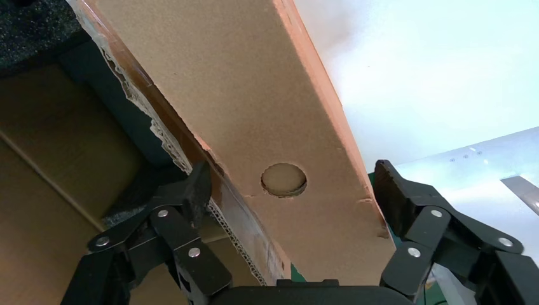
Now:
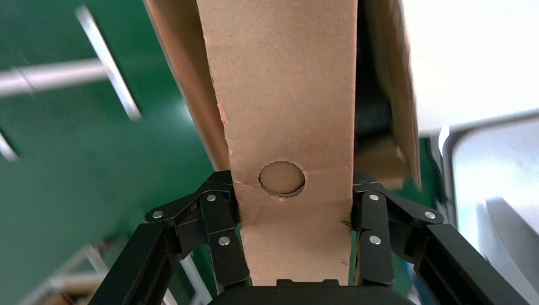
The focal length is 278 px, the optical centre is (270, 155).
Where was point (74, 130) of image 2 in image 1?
out of view
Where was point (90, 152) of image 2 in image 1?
out of view
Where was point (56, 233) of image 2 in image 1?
out of view
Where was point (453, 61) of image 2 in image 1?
[345, 103]
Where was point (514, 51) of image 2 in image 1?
[415, 89]
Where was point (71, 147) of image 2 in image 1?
out of view
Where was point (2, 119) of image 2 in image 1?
out of view
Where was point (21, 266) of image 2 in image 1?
out of view
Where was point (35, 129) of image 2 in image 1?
out of view
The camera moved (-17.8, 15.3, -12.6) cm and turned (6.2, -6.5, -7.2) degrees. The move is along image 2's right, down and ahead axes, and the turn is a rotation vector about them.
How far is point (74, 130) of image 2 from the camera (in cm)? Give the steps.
Same point in image 1: out of view, so can't triangulate
Depth ≈ 148.2 cm
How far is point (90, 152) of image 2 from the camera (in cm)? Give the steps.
Same point in image 1: out of view, so can't triangulate
Depth ≈ 153.9 cm
